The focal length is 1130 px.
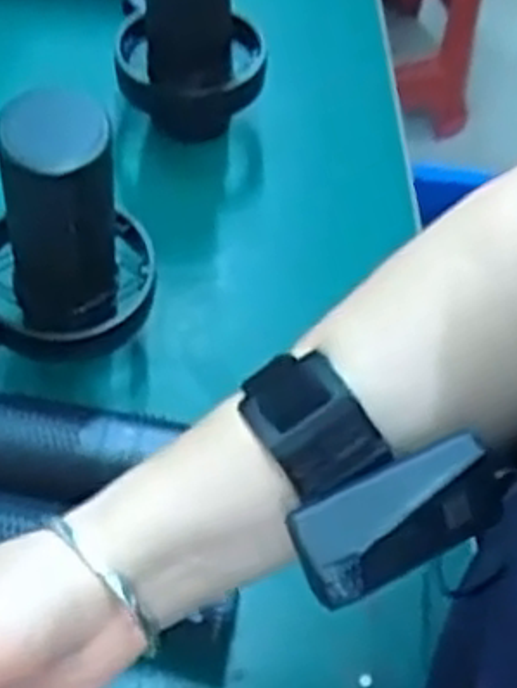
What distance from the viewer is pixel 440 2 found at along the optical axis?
2.204m

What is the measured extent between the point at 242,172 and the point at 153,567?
0.438m

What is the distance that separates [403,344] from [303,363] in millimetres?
36

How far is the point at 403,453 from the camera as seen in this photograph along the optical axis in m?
0.381

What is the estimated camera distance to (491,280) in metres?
0.390

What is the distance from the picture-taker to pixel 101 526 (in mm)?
384

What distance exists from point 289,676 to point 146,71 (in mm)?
406

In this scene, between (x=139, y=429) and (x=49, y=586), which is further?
(x=139, y=429)

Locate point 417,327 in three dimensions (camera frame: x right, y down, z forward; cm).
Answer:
(5.5, -0.6, 38.8)

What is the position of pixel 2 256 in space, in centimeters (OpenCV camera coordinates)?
(-14.3, -4.9, 63.0)

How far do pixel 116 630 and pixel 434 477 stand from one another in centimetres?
12.0

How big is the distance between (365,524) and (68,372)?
30.5 cm

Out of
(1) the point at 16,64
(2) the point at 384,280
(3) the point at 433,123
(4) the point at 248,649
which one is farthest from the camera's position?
(3) the point at 433,123

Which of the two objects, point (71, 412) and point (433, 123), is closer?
point (71, 412)

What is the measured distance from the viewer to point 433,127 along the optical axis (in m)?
1.989

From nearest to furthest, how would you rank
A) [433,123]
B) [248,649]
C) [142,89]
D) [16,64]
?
[248,649] → [142,89] → [16,64] → [433,123]

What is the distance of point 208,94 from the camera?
2.446 ft

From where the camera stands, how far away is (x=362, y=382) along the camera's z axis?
38.4cm

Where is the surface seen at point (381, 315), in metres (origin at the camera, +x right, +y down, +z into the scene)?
(0.043, -0.010, 0.398)

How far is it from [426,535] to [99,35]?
2.028 ft

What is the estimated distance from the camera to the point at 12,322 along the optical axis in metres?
0.615

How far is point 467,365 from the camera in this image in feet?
1.270
